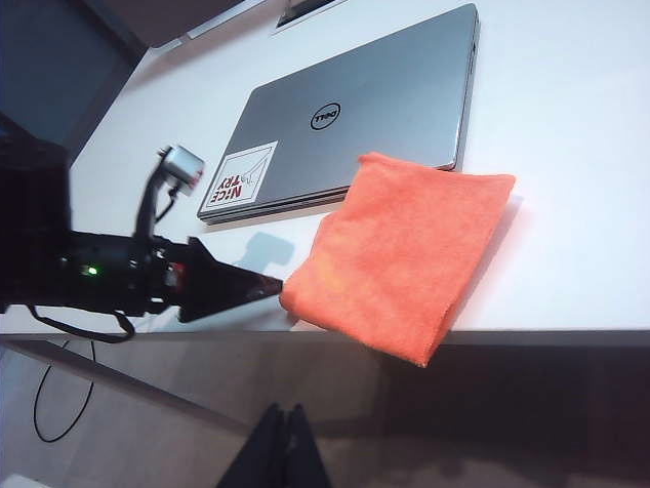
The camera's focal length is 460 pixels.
### Depth order question: does the closed laptop at pixel [355, 113] come after the spot at pixel [299, 473] going away from the camera?
yes

### So how far is the spot at pixel [498, 187] from the spot at pixel [22, 107]?
3.237 meters

### I'd like the distance from the camera to the spot at pixel [498, 187].
0.335 meters

### Say which is more distant from the camera: the spot at pixel [421, 240] or the spot at pixel [271, 121].
the spot at pixel [271, 121]

